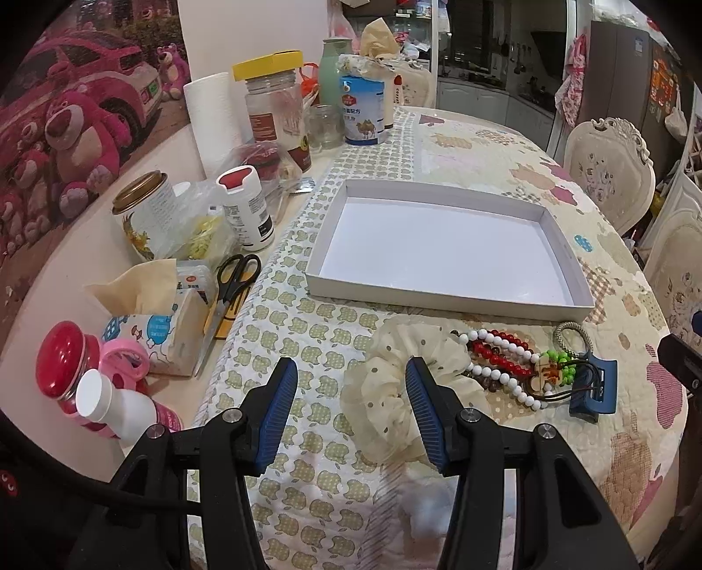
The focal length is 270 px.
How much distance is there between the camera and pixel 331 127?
1.807 feet

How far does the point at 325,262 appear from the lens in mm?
321

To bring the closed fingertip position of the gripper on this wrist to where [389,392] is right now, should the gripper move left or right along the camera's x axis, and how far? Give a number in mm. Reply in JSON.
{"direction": "right", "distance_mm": 28}

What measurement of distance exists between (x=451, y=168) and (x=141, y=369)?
1.971 feet

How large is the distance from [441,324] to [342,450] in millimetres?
153

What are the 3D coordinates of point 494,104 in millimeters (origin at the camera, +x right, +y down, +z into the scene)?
(1751, -2323, 2335)

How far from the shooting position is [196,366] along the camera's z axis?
24.0 cm

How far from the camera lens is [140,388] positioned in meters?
0.206

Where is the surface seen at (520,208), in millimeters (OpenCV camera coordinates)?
(272, -139, 356)

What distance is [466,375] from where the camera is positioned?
0.721 ft

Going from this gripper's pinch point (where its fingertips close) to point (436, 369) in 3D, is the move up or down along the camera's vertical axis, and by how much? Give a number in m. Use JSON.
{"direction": "down", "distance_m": 0.024}

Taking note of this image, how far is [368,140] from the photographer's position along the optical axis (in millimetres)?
556

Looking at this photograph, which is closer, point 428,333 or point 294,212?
point 428,333

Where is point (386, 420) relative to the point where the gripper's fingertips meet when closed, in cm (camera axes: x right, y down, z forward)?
(2.6, 5.5, 4.7)

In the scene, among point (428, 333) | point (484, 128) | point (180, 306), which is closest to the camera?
point (428, 333)

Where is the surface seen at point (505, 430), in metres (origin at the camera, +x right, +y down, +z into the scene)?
(0.050, 0.044, 0.069)

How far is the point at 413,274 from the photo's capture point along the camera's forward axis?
301 mm

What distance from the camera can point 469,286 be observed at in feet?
0.941

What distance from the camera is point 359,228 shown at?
0.359 meters

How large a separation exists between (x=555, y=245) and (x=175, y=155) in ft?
1.988

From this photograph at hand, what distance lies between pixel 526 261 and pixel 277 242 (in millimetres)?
343

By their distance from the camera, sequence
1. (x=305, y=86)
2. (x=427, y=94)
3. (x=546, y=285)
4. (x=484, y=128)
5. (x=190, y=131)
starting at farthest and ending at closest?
(x=427, y=94), (x=484, y=128), (x=305, y=86), (x=190, y=131), (x=546, y=285)

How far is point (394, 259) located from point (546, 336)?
0.662 feet

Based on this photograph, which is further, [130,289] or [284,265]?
[284,265]

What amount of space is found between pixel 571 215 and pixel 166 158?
2.394 feet

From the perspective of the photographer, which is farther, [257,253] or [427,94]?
[427,94]

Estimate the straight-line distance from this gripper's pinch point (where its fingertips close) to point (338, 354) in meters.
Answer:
0.119
